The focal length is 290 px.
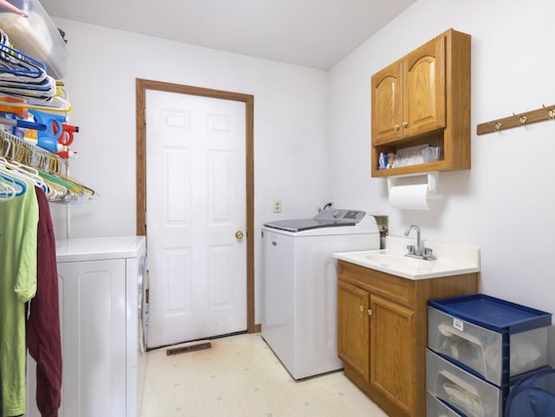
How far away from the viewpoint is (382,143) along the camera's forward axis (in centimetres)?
203

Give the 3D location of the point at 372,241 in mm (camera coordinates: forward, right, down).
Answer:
(2231, 732, 257)

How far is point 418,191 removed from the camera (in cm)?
179

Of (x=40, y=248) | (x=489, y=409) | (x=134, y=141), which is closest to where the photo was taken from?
(x=40, y=248)

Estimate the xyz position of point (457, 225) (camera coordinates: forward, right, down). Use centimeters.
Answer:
(173, 108, 10)

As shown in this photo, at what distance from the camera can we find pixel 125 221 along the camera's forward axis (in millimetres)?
2286

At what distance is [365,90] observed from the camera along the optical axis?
2.46 m

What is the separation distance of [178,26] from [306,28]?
100 centimetres

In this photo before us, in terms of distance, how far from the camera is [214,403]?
5.82 ft

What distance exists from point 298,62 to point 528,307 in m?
2.58

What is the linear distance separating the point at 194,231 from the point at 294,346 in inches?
49.3

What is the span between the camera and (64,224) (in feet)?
6.88

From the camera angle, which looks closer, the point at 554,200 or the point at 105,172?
the point at 554,200

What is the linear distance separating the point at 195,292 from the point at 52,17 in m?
2.37

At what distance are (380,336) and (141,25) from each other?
9.06 feet

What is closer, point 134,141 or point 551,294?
point 551,294

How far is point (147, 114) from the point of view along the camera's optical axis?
2.37 metres

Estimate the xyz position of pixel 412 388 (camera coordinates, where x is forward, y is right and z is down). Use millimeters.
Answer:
(1448, 676, 902)

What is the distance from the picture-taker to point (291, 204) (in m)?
2.83

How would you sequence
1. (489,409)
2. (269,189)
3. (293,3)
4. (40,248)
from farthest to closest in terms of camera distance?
(269,189) → (293,3) → (489,409) → (40,248)

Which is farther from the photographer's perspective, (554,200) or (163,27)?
(163,27)

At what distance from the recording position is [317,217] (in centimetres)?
258

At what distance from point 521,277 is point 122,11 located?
2.95 meters
